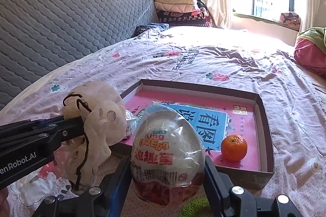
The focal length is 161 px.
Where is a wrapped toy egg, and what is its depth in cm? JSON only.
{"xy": [168, 146], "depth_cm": 8.9}
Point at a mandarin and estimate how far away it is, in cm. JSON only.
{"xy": [234, 147], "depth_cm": 20.1}
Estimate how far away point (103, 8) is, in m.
0.87
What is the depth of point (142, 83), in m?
0.42
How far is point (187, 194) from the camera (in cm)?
9.6
